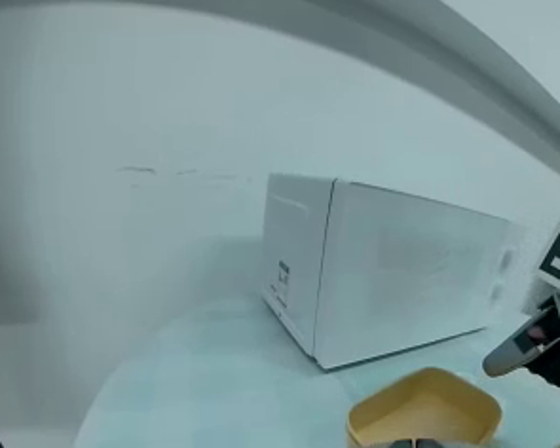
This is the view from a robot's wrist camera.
(1) quick q: point [547, 164] farther from cam than the white microwave at [386, 268]?
Solution: yes
(2) Need to know the nearer one: point [355, 331] or point [211, 162].
Solution: point [355, 331]
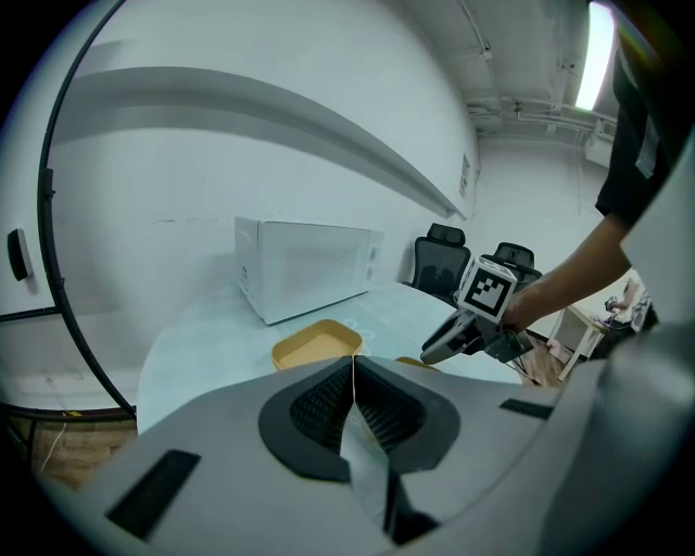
(3) quick q: the white microwave at [305, 266] farther from cam than point [278, 352]?
Solution: yes
(4) Need to know the nearer one: point [479, 186] or point [442, 261].
Solution: point [442, 261]
